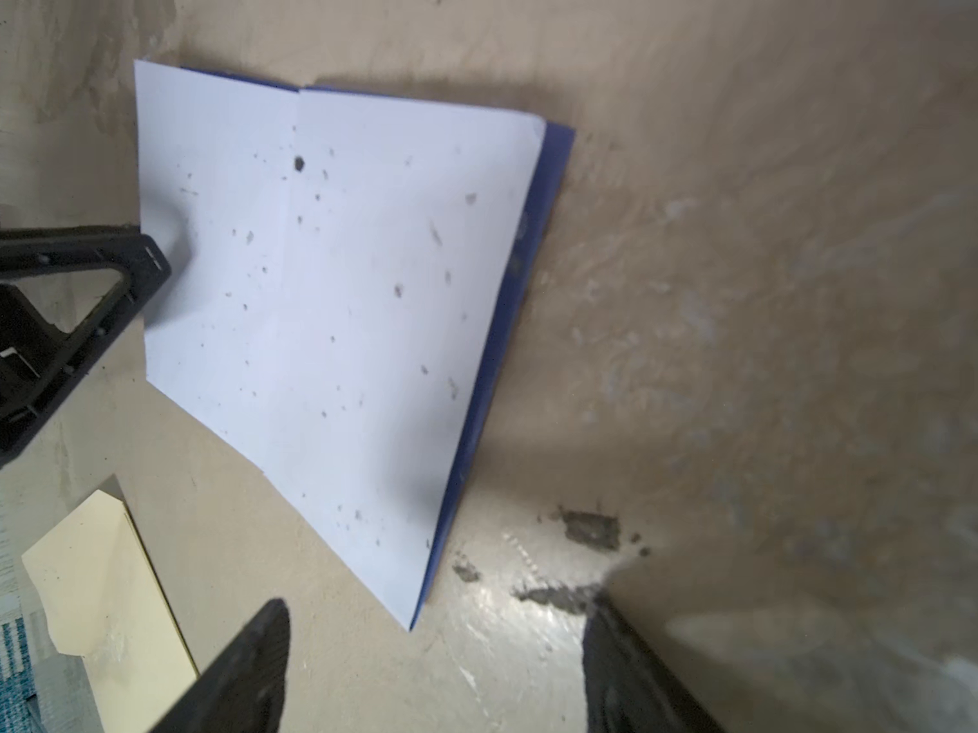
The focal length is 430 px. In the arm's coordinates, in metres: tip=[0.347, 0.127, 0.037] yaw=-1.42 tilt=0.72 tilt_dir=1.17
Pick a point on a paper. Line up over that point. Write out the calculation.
Paper: pixel (94, 580)
Where the gripper would land: (495, 580)
Gap right in the image ≈ -0.328 m
Gap up in the image ≈ -0.110 m
Image right, in the arm's axes = (cos(yaw), sin(yaw)) = (cos(-1.42), sin(-1.42)) = (0.150, -0.989)
Image up, in the arm's axes = (-sin(yaw), cos(yaw)) = (0.989, 0.150)
Move = gap right × image right + gap up × image up = -0.328 × (0.150, -0.989) + (-0.110) × (0.989, 0.150) = (-0.158, 0.308) m
Goal = tip + move = (0.347, 0.127) + (-0.158, 0.308) = (0.189, 0.435) m
Length of the move = √((-0.158)² + 0.308²) = 0.346 m
Lined up to begin with (within 0.02 m)? 0.346 ≥ 0.02, so no
